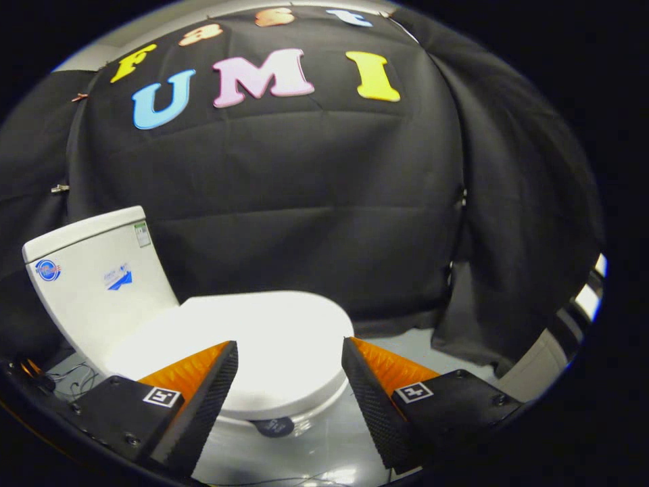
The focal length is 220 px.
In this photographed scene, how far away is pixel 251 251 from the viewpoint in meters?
0.750

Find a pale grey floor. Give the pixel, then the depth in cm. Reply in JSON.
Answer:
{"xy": [411, 345], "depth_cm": 75.3}

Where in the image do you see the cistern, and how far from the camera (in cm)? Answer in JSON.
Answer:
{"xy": [101, 285], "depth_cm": 26.4}

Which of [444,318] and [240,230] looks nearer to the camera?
[240,230]

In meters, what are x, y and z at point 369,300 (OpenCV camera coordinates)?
(0.189, 0.262, 0.866)

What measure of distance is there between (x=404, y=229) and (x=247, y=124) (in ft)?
2.276

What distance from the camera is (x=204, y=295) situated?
784mm

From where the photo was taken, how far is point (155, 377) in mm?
65

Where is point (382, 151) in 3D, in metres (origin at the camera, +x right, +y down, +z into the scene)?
(0.210, -0.360, 0.690)

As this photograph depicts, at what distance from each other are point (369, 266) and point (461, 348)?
0.584m

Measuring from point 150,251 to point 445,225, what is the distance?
100.5 centimetres

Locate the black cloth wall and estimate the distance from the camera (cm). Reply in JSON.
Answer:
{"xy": [282, 195], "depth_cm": 70.2}

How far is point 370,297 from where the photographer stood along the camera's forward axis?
0.863m

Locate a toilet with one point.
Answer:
(255,406)

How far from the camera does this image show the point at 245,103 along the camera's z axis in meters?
0.579

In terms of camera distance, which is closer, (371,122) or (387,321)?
(371,122)

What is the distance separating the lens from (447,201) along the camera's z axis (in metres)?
0.769

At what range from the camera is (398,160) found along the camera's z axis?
704 millimetres

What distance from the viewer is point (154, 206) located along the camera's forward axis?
645mm

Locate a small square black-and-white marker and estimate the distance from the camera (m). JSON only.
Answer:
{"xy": [161, 397], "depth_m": 0.047}

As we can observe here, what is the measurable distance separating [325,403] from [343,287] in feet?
1.990

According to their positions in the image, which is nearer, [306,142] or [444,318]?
[306,142]
